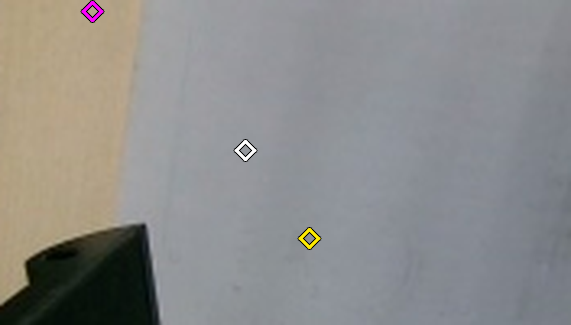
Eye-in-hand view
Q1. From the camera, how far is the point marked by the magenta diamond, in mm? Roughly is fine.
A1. Roughly 372 millimetres.

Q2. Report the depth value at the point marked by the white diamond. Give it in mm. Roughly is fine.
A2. Looks like 334 millimetres.

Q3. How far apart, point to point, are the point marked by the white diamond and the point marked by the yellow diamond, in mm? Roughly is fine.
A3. It's about 50 millimetres.

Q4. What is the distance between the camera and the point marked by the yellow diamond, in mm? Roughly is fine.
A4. Somewhere near 326 millimetres.

